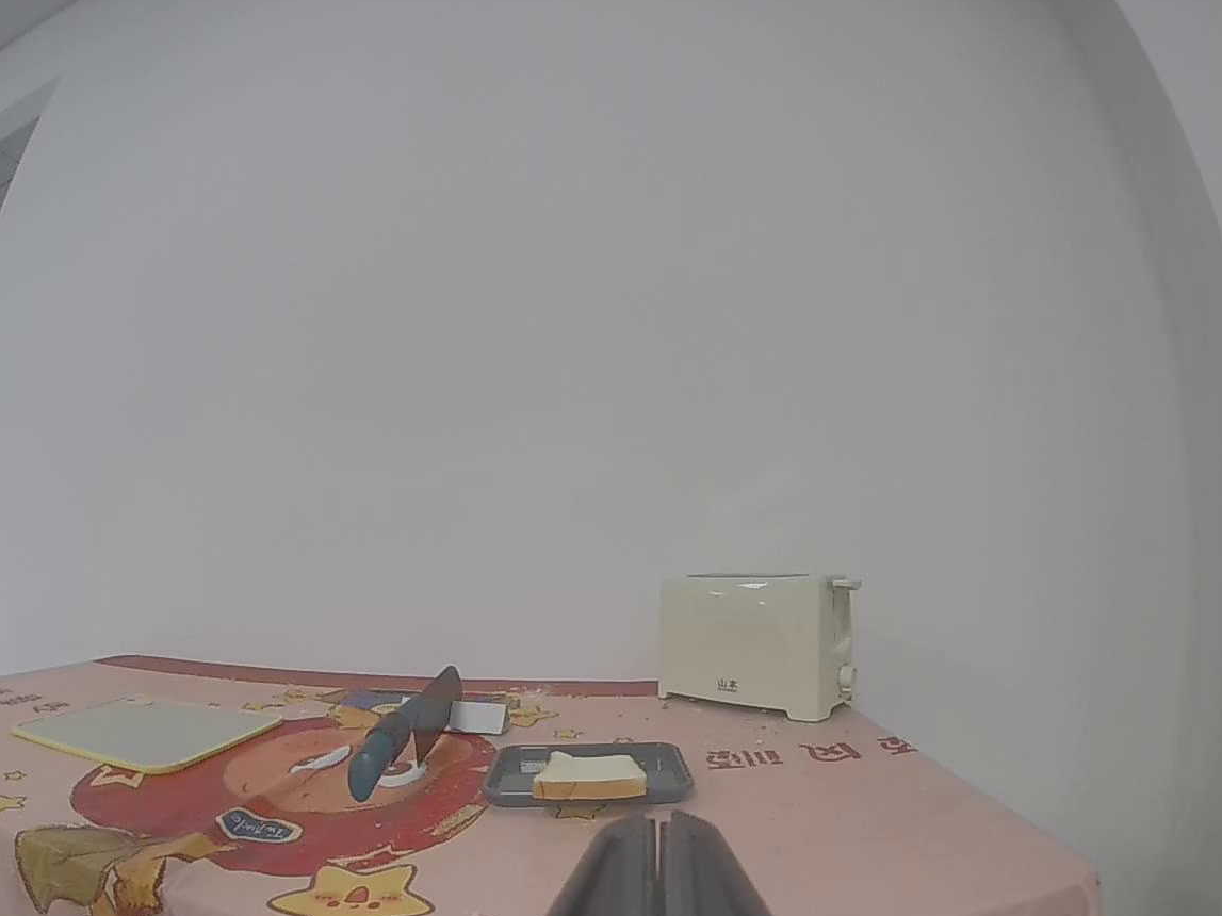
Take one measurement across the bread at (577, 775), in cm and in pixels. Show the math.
Actual size: about 7.5 cm
Opposite edges: (536, 775), (646, 775)
Size in pixels = 646 - 536 = 110 px
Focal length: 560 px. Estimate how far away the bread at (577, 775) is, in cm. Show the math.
Distance from the camera = focal length * actual size / size in pixels = 560 * 7.5 / 110 = 38.2 cm
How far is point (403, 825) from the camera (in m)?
0.327
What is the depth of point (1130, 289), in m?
0.901
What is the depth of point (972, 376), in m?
0.865
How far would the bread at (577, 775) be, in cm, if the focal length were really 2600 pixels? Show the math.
Distance from the camera = focal length * actual size / size in pixels = 2600 * 7.5 / 110 = 177.3 cm
